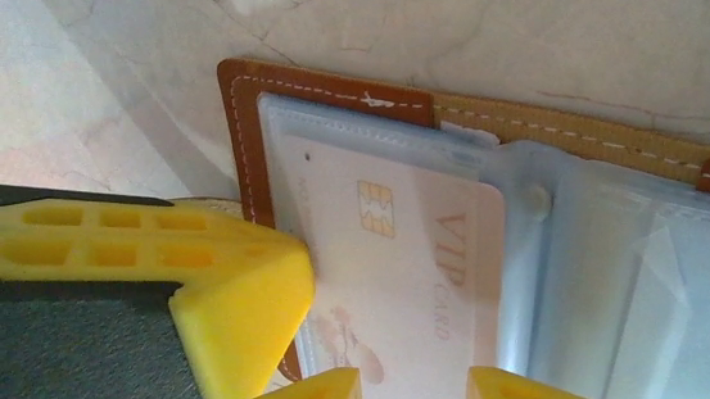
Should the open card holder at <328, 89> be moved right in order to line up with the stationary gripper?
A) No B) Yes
B
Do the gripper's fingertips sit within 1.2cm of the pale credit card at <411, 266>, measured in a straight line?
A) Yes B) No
B
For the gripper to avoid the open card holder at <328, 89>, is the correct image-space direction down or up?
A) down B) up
A
